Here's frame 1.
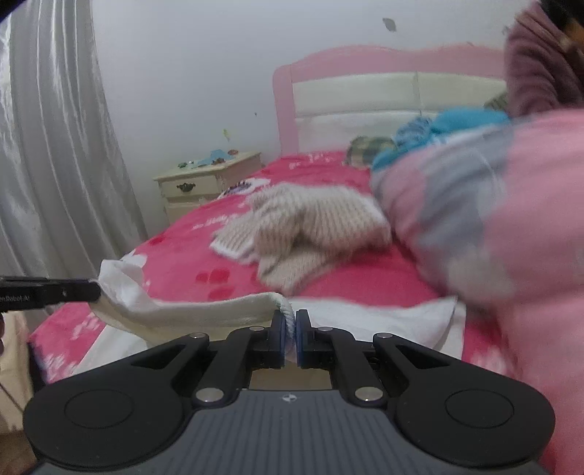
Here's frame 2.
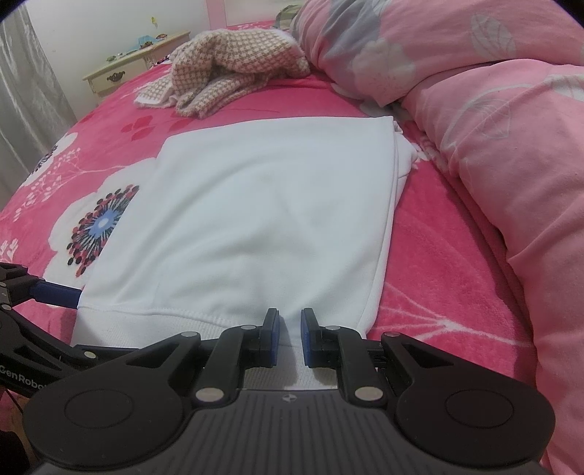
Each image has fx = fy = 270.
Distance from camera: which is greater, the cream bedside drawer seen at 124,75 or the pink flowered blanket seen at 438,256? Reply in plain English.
My answer is the cream bedside drawer.
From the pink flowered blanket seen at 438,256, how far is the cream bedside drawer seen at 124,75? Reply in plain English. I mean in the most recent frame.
155.8 centimetres
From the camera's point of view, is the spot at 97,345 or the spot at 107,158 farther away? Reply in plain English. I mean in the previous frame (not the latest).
The spot at 107,158 lies farther out.
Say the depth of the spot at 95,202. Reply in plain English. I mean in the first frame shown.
It's about 116.8 centimetres away.
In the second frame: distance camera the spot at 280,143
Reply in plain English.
24.9 centimetres.
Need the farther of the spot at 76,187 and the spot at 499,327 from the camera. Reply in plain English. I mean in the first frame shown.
The farther one is the spot at 76,187.
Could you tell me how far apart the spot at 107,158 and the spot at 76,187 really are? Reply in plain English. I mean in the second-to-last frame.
My estimate is 27.4 centimetres.
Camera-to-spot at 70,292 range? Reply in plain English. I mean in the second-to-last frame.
Roughly 16.0 centimetres.
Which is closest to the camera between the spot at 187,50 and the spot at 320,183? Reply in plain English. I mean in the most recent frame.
Pretty sure it's the spot at 320,183.
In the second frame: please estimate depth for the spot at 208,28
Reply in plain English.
It's about 105.2 centimetres away.
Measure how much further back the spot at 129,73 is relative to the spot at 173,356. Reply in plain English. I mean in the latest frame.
The spot at 129,73 is farther by 91.6 centimetres.
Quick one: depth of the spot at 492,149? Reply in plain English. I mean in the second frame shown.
Depth: 13.9 centimetres.
